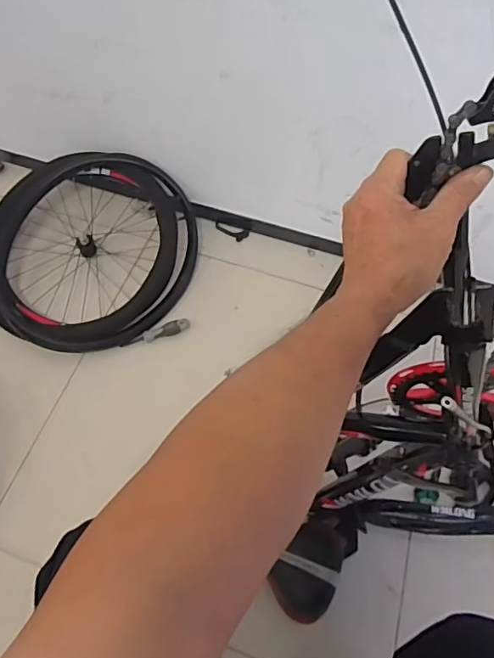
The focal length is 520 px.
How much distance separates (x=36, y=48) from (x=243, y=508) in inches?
52.82

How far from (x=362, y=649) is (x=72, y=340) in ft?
2.84

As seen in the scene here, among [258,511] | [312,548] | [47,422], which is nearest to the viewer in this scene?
[258,511]

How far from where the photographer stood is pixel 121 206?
1420 mm

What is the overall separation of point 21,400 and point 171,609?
3.506 feet

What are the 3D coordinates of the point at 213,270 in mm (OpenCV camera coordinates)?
(-94, -167, 1399)

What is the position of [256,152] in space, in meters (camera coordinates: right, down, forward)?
(0.022, -0.454, 1.280)

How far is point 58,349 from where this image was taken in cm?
124.5

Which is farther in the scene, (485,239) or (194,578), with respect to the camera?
(485,239)

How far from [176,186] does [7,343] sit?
584mm

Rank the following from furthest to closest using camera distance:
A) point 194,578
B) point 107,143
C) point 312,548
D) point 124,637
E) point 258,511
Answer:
point 107,143 → point 312,548 → point 258,511 → point 194,578 → point 124,637

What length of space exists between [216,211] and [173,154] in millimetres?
198

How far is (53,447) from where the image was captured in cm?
120.0

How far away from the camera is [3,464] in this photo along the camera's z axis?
3.737 ft

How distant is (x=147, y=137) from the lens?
4.374ft

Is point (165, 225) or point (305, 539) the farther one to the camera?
point (165, 225)

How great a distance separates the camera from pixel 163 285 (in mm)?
1332

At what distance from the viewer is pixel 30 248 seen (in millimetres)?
1412

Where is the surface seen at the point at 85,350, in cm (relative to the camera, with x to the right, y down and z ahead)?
(-39.3, 4.3, 126.3)

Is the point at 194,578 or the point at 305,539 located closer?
the point at 194,578

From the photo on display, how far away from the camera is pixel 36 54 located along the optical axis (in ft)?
4.04

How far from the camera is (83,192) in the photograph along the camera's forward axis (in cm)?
138.2

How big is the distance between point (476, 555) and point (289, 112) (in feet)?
3.27
